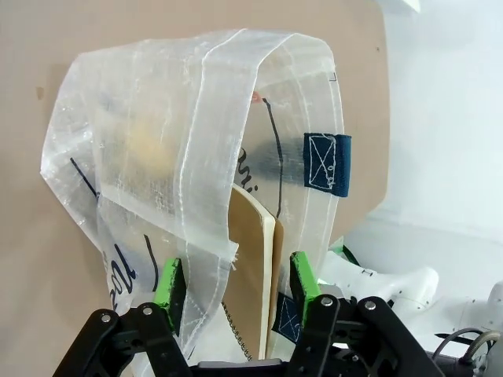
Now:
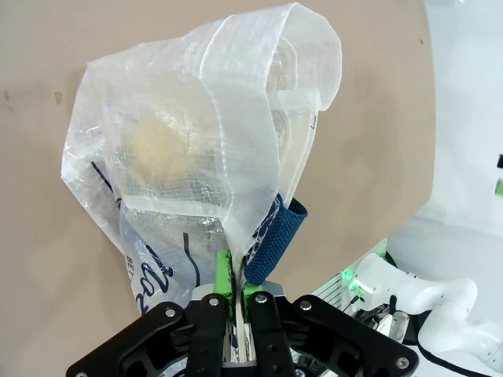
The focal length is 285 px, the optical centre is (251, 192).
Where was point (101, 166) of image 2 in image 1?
[80, 161]
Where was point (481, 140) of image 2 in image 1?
[433, 142]
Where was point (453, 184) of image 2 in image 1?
[407, 185]
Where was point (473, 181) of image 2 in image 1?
[426, 181]
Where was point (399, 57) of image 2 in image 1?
[356, 64]
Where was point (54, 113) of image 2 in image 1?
[36, 108]
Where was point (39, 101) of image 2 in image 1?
[22, 96]
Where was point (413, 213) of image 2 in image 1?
[369, 211]
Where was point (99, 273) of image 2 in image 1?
[76, 272]
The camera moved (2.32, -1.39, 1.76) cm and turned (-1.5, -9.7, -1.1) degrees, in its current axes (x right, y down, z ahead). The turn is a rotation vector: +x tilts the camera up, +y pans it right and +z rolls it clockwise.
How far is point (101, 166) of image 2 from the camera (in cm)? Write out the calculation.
In image 1: (80, 161)
Lens distortion: too large to triangulate
Depth by eye ≈ 26.3 cm
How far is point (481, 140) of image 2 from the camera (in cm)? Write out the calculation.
In image 1: (433, 142)
Lens distortion: too large to triangulate
Depth by eye ≈ 87.1 cm
